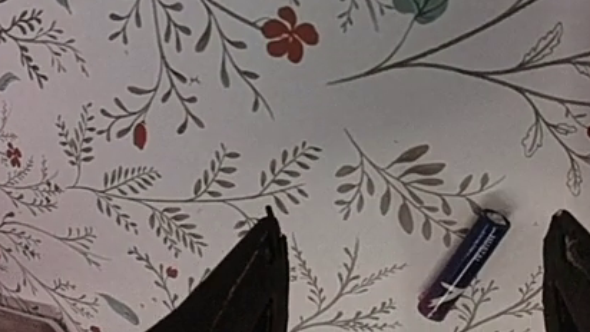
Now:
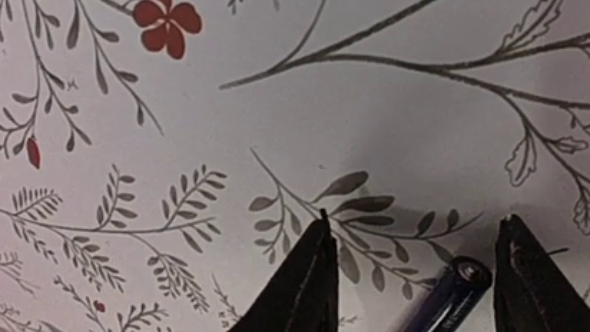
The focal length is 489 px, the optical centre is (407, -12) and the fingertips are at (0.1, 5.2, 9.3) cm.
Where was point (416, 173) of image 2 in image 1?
[461, 146]
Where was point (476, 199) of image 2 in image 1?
[501, 166]
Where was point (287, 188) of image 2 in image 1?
[368, 157]
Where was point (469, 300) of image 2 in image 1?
[493, 237]
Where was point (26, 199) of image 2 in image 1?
[120, 177]
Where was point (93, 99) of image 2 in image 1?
[213, 91]
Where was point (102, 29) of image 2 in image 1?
[232, 38]
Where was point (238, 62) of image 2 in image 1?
[343, 66]
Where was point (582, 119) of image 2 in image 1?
[572, 111]
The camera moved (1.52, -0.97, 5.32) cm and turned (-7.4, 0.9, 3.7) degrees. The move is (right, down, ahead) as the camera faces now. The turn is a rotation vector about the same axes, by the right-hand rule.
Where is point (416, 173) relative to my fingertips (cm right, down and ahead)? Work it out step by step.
Match in image 1: (461, 146)
Lens distortion: small
With the camera's turn undone = (461, 146) rotated by (7.4, -0.9, -3.7) degrees = (459, 75)
Shift in y = 75 − 173 = -98 px
Pixels from centre = 75 − (-12) = 87 px
Depth = (focal length × move down − pixels from centre × move ahead) ÷ shift = (489 × (-0.97) − 87 × 5.32) ÷ (-98) = (-474.33 − 462.84) ÷ (-98) = -937.17 ÷ (-98) = 9.6 cm
Right of the camera ≈ 0.2 cm
Down from the camera ≈ 3.8 cm
From the fingertips = (right, down, depth) − fingertips = (0.2, 3.8, 9.6) − (0.1, 5.2, 9.3) = (0.1, -1.4, 0.3) cm
Between the fingers? maybe
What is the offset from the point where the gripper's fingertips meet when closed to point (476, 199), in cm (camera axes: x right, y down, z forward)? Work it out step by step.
Match in image 1: (501, 166)
Lens distortion: large, but it mostly cancels out here
With the camera's turn undone = (501, 166) rotated by (7.4, -0.9, -3.7) degrees = (499, 91)
Shift in y = 91 − 199 = -108 px
Pixels from centre = 91 − (-12) = 103 px
Depth = (focal length × move down − pixels from centre × move ahead) ÷ shift = (489 × (-0.97) − 103 × 5.32) ÷ (-108) = (-474.33 − 547.96) ÷ (-108) = -1022.29 ÷ (-108) = 9.5 cm
Right of the camera ≈ 1.4 cm
Down from the camera ≈ 4.4 cm
From the fingertips = (right, down, depth) − fingertips = (1.4, 4.4, 9.5) − (0.1, 5.2, 9.3) = (1.3, -0.8, 0.2) cm
Between the fingers? yes
